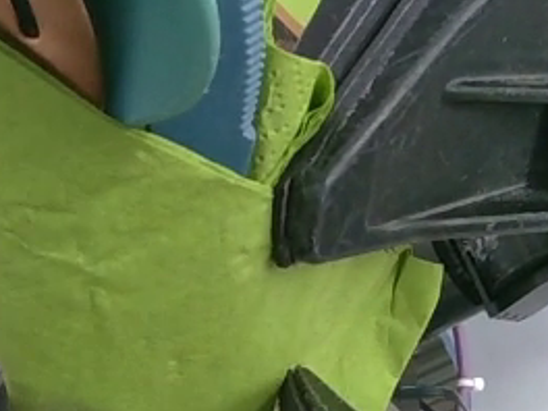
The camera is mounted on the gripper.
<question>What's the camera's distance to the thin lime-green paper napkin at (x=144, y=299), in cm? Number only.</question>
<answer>10.8</answer>
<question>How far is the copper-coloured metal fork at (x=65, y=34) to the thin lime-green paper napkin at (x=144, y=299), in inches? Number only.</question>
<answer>1.6</answer>
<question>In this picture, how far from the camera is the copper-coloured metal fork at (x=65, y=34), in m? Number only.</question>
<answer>0.082</answer>
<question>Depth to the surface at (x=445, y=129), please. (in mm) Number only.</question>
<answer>136</answer>
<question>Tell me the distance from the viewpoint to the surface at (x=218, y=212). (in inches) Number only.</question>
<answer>4.2</answer>
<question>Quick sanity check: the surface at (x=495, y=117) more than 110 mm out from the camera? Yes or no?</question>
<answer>Yes.</answer>
